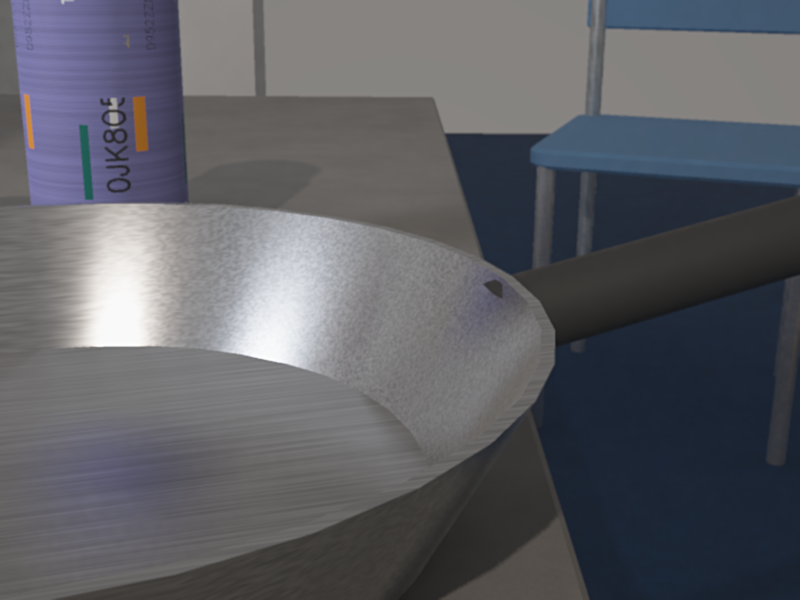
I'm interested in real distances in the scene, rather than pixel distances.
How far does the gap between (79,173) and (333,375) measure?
0.474 feet

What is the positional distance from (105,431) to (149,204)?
0.10 m

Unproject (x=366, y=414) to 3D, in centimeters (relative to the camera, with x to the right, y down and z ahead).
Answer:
(-0.9, 3.1, 29.9)

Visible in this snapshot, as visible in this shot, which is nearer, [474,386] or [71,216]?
[474,386]

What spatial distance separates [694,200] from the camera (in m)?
3.43

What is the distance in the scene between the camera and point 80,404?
30.4 cm

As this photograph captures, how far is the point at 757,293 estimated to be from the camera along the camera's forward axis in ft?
8.20

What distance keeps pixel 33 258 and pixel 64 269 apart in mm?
10

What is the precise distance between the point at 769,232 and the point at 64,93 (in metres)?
0.25

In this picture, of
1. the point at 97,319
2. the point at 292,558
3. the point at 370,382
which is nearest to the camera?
the point at 292,558

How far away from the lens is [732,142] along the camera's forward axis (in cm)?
171.8

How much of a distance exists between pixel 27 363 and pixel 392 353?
115 mm

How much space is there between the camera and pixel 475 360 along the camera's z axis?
0.898ft

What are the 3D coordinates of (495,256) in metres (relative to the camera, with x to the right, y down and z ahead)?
(0.245, -0.111, 2.785)

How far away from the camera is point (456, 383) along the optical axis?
27.7 cm

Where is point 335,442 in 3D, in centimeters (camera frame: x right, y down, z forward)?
(-1.7, 3.7, 28.2)

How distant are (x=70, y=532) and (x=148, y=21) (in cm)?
22.2

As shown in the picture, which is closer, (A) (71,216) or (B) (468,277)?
(B) (468,277)

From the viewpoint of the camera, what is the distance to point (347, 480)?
26.2cm

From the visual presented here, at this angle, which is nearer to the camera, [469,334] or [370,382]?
[469,334]

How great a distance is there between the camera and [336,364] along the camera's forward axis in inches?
12.78

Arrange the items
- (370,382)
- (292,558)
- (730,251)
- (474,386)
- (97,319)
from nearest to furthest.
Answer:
(292,558)
(474,386)
(730,251)
(370,382)
(97,319)

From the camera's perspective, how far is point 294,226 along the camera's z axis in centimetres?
34.7
